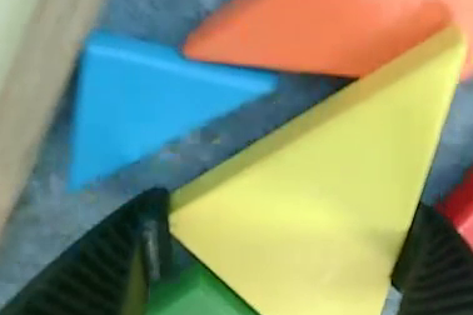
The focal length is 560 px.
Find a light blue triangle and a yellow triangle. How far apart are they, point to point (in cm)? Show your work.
Light blue triangle: at (143, 96), depth ≈ 10.3 cm
Yellow triangle: at (299, 221), depth ≈ 10.6 cm
Gap across the image ≈ 3.7 cm
Depth gap = 10.6 - 10.3 = 0.3 cm
Total distance = √(gap across the image² + depth gap²) = √(3.7² + 0.3²) = 3.7 cm
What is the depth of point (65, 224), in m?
0.13
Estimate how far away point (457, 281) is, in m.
0.09
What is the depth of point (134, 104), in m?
0.10
